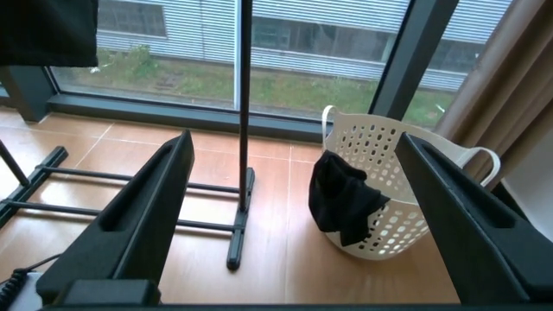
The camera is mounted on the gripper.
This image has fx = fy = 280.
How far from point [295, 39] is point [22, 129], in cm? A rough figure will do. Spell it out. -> one hundred seventeen centimetres
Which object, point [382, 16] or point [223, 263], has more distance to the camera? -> point [382, 16]
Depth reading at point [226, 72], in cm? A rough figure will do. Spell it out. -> one hundred twenty-eight centimetres
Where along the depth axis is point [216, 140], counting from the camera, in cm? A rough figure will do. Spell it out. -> one hundred eighteen centimetres
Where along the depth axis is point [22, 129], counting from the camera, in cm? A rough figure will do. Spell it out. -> one hundred twelve centimetres
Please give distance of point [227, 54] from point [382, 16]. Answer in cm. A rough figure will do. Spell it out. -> sixty-five centimetres
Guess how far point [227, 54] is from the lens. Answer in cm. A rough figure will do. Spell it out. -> one hundred twenty-three centimetres
